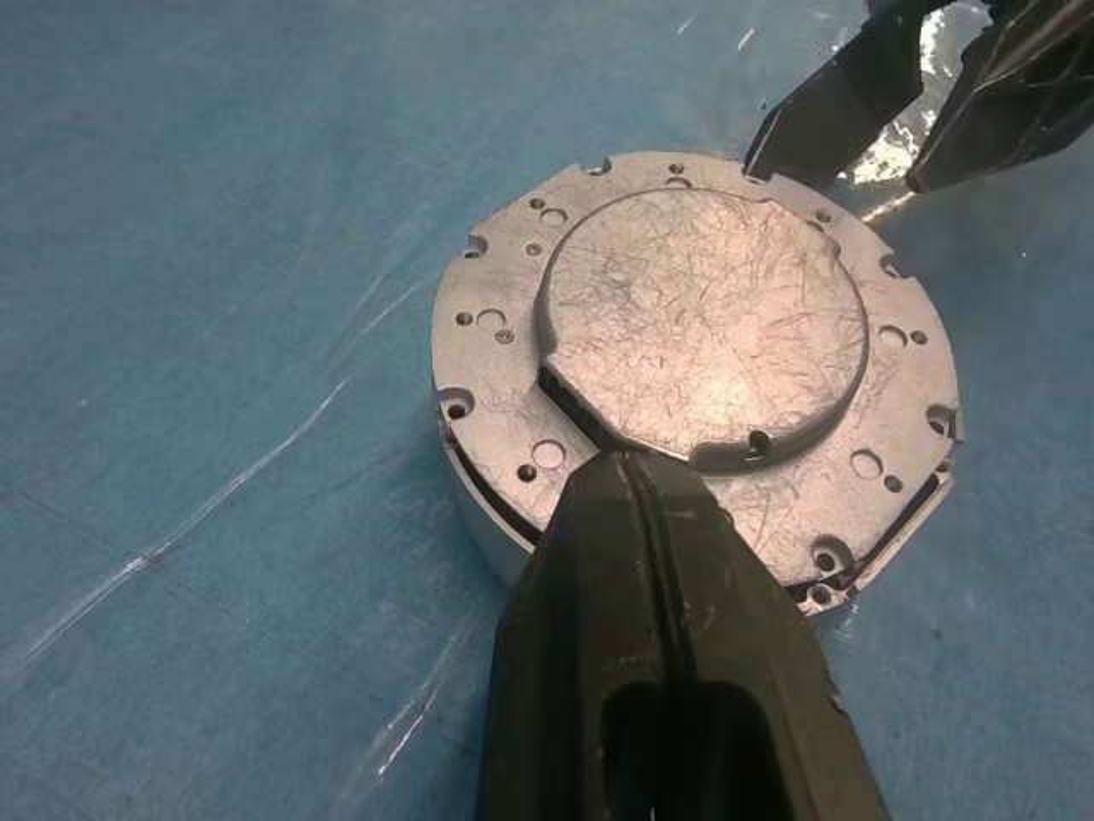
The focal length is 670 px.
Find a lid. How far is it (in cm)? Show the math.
Pixel: (706, 334)
Edges: (433, 347), (957, 404)
Size in pixels = sqrt((957 - 433)^2 + (404 - 347)^2) = 527 px
Physical size: about 9.1 cm
Depth = focal length * physical size / size in pixels = 670 * 9.1 / 527 = 11.6 cm
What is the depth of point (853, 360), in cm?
11.2
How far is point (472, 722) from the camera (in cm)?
11.5
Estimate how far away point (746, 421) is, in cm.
10.5
